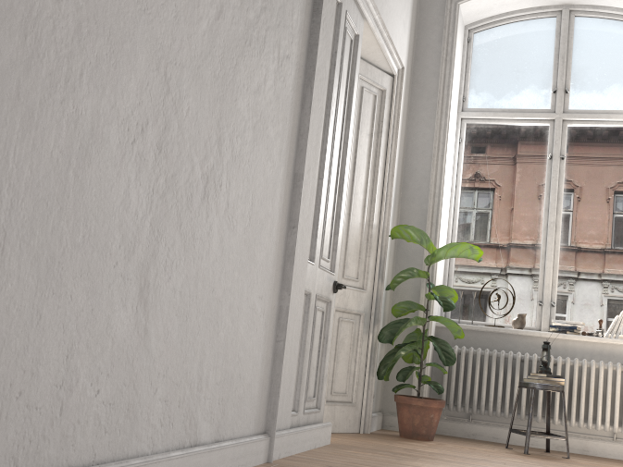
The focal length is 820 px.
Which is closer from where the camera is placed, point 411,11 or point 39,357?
point 39,357

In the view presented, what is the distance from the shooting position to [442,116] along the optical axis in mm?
7173

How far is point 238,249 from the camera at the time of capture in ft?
11.7

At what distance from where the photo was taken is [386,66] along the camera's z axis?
6.43m

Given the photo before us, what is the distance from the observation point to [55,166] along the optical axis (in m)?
2.21

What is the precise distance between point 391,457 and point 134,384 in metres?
2.54

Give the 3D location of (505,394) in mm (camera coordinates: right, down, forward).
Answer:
(1576, 1308, 6743)

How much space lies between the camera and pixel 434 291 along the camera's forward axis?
22.4 ft

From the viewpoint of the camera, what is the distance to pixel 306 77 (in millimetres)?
4320

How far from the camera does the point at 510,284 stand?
7.05 meters

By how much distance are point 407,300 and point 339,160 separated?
213cm

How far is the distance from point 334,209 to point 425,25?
9.49 ft

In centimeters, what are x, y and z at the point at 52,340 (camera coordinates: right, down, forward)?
(-72, 30, 225)

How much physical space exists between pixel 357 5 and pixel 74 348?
366cm

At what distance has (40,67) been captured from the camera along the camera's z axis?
2114 millimetres

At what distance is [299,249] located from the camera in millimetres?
4413

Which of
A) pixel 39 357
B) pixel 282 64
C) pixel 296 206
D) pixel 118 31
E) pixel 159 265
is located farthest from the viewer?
pixel 296 206

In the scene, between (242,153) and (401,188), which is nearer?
(242,153)

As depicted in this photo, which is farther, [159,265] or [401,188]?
[401,188]

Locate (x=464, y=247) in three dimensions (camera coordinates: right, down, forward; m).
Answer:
(1.19, 0.11, 6.46)

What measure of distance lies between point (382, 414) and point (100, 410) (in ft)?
15.1

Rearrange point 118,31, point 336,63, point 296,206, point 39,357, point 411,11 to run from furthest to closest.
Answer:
point 411,11
point 336,63
point 296,206
point 118,31
point 39,357

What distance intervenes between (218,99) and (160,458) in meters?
1.39
